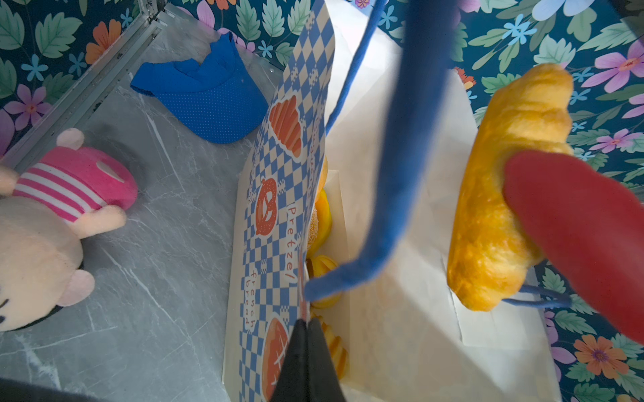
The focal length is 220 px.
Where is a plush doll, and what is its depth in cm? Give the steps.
Location: (65, 201)
Endpoints: (68, 129), (68, 305)
Size in pixels = 305 - 129 = 176 px
Physical size ≈ 17.5 cm
Depth = focal length * physical size / size in pixels = 220 * 17.5 / 176 = 21.9 cm
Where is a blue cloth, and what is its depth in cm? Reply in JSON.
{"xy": [211, 94], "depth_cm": 37.0}
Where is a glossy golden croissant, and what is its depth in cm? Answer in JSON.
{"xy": [526, 120], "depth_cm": 11.8}
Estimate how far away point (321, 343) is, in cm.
7.5
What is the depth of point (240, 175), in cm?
36.9
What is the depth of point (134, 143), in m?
0.33
